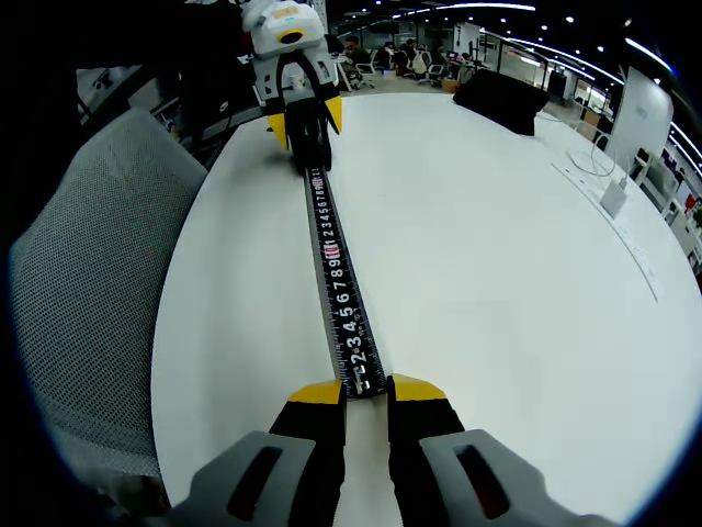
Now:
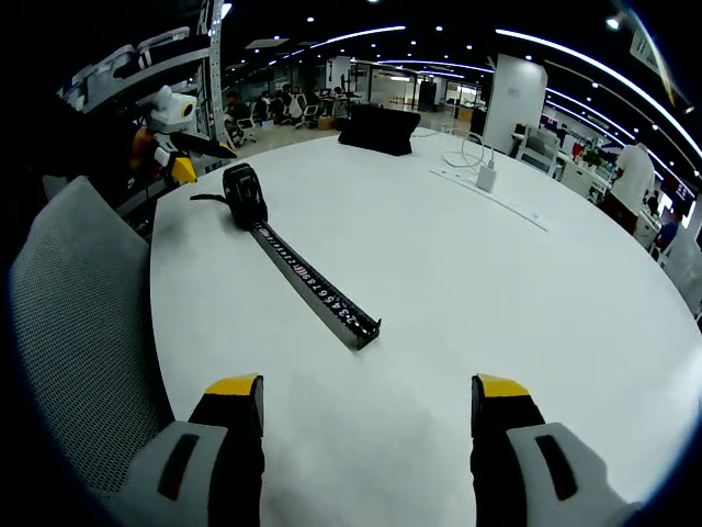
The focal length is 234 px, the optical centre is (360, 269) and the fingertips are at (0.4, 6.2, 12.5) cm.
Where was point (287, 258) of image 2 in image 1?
[325, 227]
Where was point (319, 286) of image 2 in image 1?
[342, 274]
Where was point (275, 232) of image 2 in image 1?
[330, 185]
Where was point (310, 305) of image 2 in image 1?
[320, 295]
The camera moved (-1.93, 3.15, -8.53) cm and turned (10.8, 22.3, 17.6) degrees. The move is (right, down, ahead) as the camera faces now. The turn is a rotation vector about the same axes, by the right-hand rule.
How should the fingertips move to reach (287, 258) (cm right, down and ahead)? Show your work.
Same point in image 1: (325, 227)
Lens distortion: small
Corrected for the turn = (325, 227) rotated by (-10.8, -22.3, -17.6) degrees = (217, 298)
Parallax in x = 217 - 287 = -70 px
Pixels from centre = 217 - 360 = -143 px
Depth = (focal length * move right - pixels from centre * move ahead) / parallax = (234 * (-1.93) - (-143) * (-8.53)) / (-70) = (-451.62 - 1219.79) / (-70) = -1671.41 / (-70) = 23.9 cm
Right of the camera ≈ -7.7 cm
Down from the camera ≈ -1.2 cm
Offset = (right, down, depth) - fingertips = (-7.7, -1.2, 23.9) - (0.4, 6.2, 12.5) = (-8.1, -7.4, 11.4) cm
Between the fingers? no
